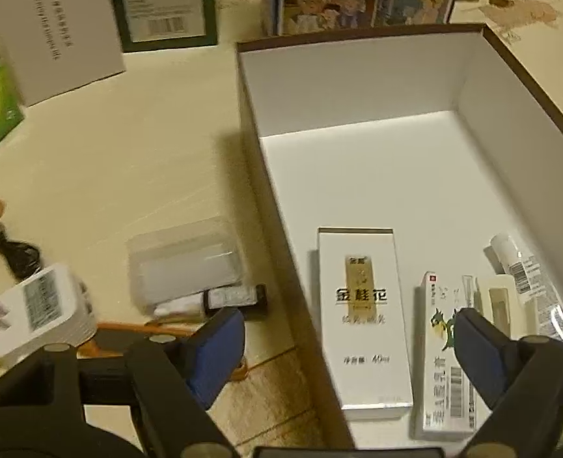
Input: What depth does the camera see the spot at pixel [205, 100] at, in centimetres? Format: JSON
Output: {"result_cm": 51.3}
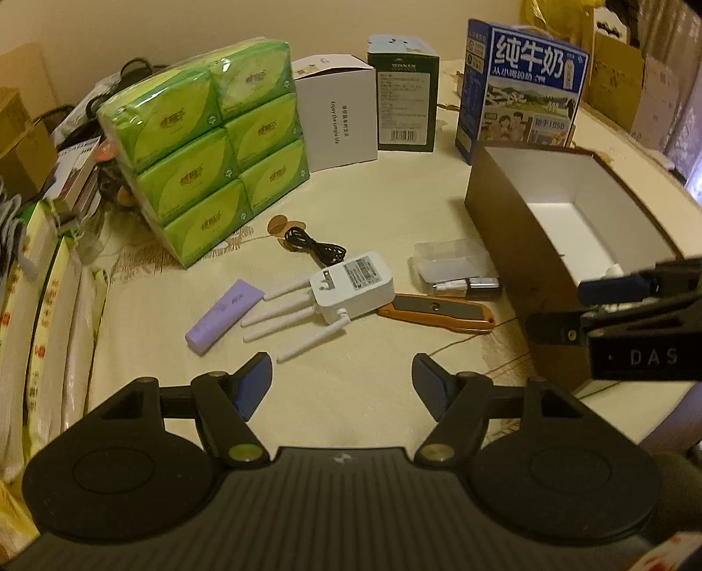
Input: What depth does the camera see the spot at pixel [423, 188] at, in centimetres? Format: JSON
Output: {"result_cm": 52.3}
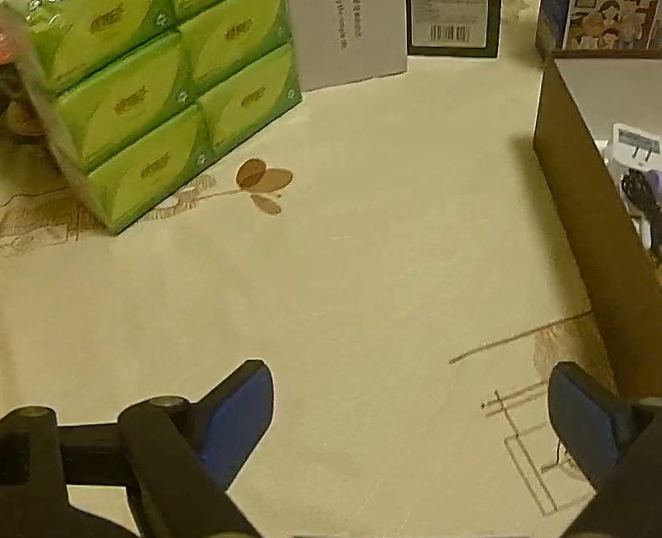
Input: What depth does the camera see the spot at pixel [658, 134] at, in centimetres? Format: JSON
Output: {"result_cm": 59.9}
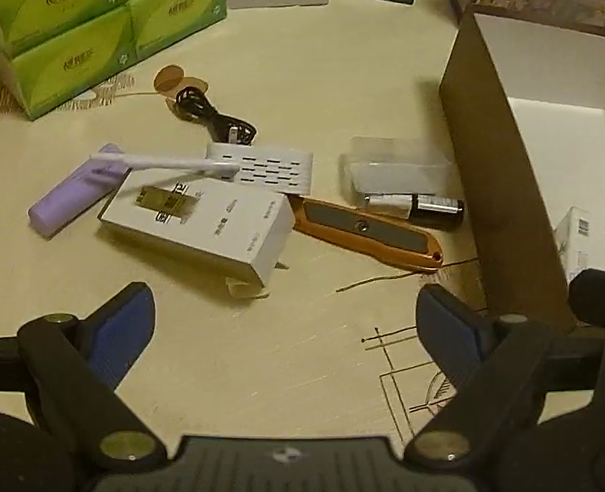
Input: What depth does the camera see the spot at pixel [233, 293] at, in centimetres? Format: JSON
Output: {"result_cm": 40.4}
